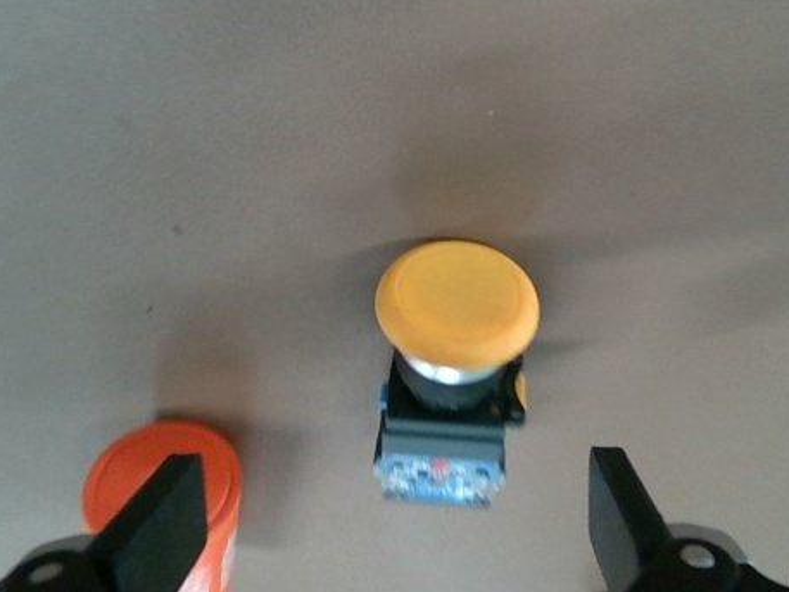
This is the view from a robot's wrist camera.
Question: How far forward until the jaws are level with the orange cylinder? Spell it out.
Answer: four centimetres

Question: Distance of the yellow button from the gripper fingertips? Spell it out.
Answer: four centimetres

Question: Does aligning the hand with the orange cylinder involve moving right? Yes or no?
Answer: no

